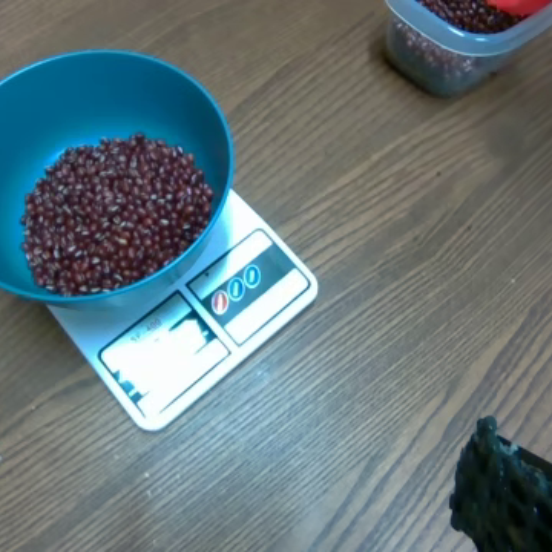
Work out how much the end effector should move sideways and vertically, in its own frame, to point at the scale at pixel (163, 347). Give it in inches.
1.7 in to the left, then 4.3 in down.
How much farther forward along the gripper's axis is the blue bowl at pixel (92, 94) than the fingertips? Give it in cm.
29.1 cm.
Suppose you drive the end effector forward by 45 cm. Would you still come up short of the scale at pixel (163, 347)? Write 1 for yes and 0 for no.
0
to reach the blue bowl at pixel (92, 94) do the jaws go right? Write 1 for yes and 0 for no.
0
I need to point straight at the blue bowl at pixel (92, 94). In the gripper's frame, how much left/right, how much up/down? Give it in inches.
3.7 in to the left, then 1.4 in up.
